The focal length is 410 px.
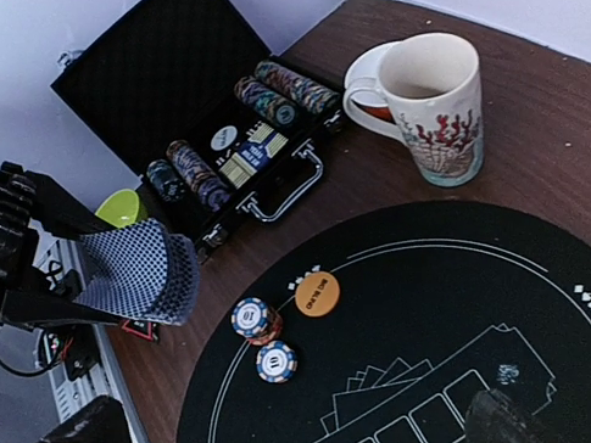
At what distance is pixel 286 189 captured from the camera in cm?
51.9

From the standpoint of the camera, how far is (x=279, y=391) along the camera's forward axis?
15.18 inches

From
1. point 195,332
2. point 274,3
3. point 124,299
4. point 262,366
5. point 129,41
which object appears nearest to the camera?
point 124,299

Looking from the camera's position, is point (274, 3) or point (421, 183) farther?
point (274, 3)

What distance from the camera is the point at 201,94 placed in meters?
0.631

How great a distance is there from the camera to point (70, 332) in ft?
1.791

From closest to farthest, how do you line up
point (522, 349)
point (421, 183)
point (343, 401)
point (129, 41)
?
point (522, 349) < point (343, 401) < point (421, 183) < point (129, 41)

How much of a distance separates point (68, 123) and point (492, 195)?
63.8cm

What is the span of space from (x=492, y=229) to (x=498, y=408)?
327 millimetres

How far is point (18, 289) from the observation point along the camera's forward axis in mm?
206

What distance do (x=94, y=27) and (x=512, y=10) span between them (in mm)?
622

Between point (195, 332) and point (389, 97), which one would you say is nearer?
point (389, 97)

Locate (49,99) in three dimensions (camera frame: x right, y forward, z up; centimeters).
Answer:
(-40.0, 56.8, 19.5)

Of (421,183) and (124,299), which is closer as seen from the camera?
(124,299)

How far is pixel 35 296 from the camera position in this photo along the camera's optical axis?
212 mm

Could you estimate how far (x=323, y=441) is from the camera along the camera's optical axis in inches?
13.45

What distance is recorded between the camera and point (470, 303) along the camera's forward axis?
13.64 inches

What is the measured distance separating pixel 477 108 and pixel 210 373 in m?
0.380

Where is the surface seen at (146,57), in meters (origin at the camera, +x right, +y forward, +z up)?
(-0.231, 0.578, 0.252)

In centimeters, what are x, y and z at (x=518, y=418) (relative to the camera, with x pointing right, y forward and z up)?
(4.9, 7.5, -4.4)

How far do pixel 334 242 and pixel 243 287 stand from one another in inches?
4.66

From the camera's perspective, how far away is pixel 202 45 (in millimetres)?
605

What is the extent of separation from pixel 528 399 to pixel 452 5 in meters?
0.556
